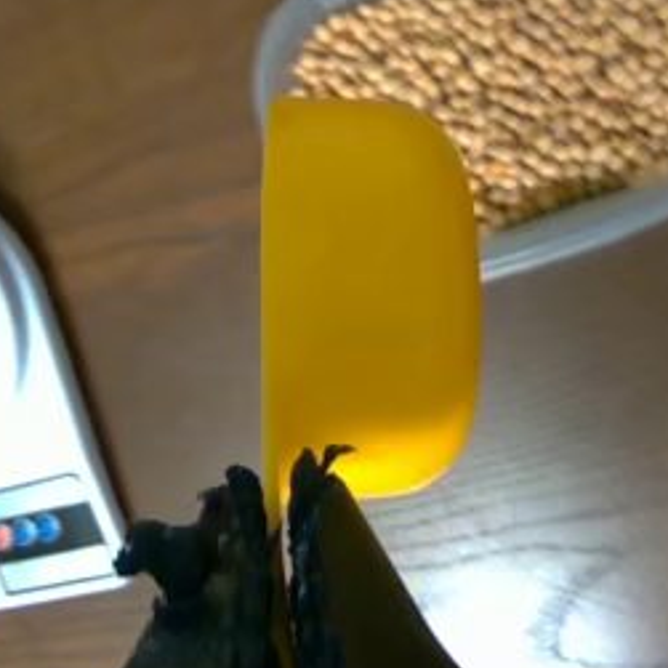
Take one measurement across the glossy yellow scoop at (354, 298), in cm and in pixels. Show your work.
Physical size ≈ 2.8 cm
Edge pixels: (262, 298), (477, 298)
Apparent size = 477 − 262 = 215 px
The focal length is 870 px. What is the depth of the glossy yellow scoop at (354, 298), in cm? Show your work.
Distance = focal length × physical size ÷ apparent size = 870 × 2.8 ÷ 215 = 11.3 cm
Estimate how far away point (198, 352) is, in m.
0.406
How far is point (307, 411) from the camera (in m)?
0.104
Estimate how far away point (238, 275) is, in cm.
39.6
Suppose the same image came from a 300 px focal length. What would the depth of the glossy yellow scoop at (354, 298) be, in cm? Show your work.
Distance = focal length × physical size ÷ apparent size = 300 × 2.8 ÷ 215 = 3.9 cm
